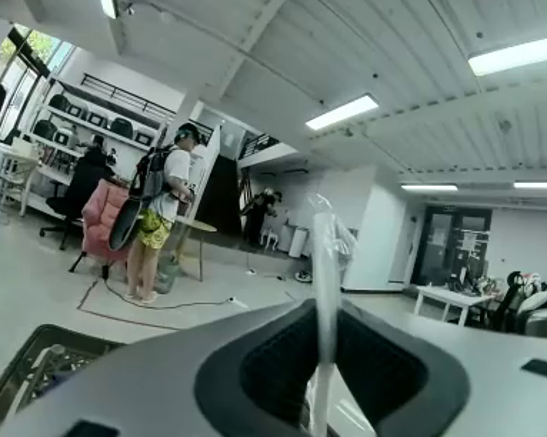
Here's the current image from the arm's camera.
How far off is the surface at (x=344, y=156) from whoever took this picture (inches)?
Approximately 165.5 inches
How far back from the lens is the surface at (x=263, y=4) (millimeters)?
Approximately 1485 millimeters
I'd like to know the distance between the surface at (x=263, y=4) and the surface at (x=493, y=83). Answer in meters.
Approximately 2.359 meters
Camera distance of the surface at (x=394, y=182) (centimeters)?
Approximately 423.5 centimeters
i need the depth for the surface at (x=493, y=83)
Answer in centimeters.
Approximately 111.9 centimeters
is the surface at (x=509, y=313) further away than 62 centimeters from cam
Yes
